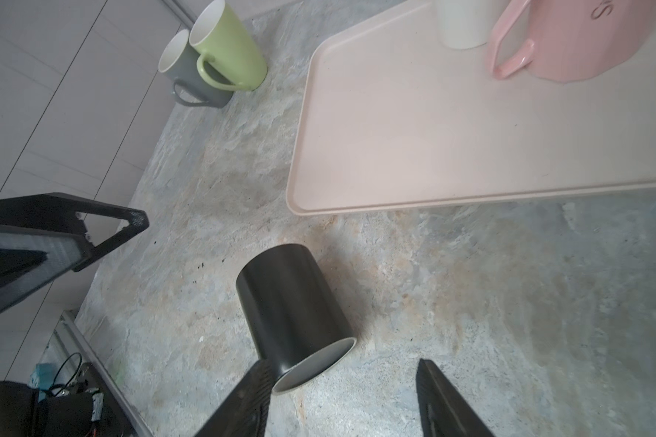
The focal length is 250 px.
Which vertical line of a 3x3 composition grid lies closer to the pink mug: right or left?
right
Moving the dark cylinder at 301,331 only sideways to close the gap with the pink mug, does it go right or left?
right
